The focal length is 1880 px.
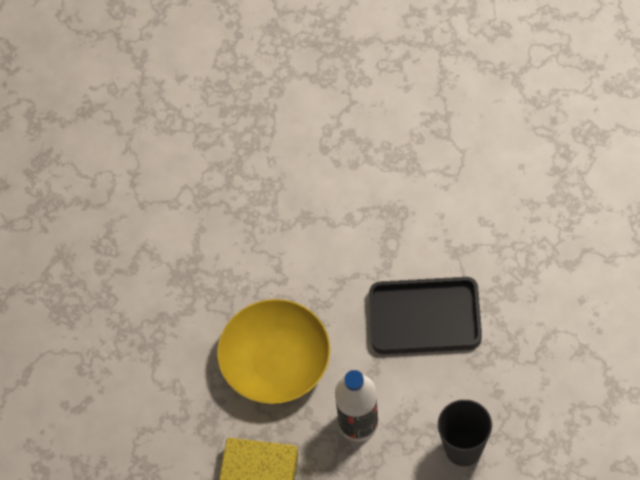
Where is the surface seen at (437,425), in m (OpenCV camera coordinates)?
(0.182, 0.288, 2.915)

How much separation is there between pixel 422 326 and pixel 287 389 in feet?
0.81

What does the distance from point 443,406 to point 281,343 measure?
0.29m

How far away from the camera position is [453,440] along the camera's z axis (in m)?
3.01

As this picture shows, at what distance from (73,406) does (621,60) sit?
113.1 cm

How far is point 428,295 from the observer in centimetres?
313.0

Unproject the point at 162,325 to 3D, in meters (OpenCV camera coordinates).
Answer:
(-0.263, 0.143, 3.136)

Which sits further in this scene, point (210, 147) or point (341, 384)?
point (210, 147)

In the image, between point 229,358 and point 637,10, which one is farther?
point 637,10

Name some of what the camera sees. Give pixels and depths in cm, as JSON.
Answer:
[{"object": "tray", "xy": [425, 315], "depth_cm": 311.5}, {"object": "bowl", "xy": [273, 351], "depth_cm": 310.0}]

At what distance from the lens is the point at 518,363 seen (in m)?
3.07

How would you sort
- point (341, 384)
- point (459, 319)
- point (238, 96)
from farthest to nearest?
point (238, 96) > point (459, 319) > point (341, 384)

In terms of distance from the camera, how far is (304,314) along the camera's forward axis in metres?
3.09

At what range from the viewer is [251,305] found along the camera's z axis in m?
3.09

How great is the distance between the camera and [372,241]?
3.18 meters

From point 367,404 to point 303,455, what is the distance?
17.9 cm

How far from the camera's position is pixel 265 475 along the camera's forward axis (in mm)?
2969

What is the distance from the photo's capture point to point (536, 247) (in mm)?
3162
